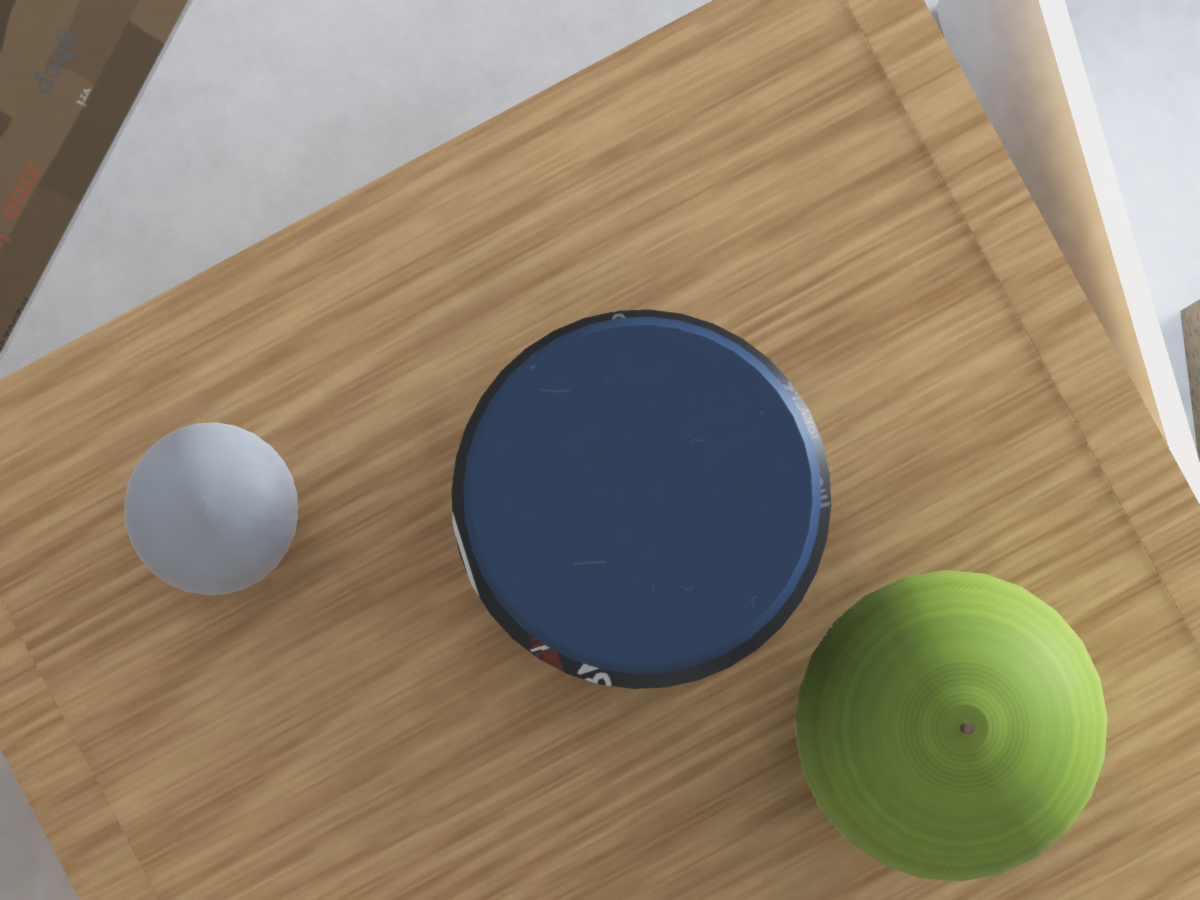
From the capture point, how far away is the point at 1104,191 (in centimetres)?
108.7

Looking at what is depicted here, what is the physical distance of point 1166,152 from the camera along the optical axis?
4.286ft

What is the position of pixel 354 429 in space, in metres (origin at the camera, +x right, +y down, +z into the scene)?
(-0.062, -0.005, 0.895)

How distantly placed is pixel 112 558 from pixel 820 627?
18.0 cm

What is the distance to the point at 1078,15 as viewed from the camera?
4.296ft

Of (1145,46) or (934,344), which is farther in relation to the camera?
(1145,46)

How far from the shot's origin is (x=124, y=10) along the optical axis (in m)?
2.114

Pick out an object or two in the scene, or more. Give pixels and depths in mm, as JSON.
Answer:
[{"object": "ball", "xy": [211, 508], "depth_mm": 851}]

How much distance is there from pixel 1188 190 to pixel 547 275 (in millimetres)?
472

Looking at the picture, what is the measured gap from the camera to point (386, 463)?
2.933 ft

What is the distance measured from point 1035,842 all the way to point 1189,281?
0.506 m

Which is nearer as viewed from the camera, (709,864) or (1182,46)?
(709,864)

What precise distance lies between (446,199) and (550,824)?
0.528 ft

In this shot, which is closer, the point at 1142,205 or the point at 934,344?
the point at 934,344

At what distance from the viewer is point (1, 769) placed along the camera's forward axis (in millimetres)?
1296

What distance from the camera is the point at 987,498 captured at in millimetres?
893

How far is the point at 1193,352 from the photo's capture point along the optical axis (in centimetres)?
128.4

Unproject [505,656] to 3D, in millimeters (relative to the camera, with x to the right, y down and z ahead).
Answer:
(-24, 52, 891)
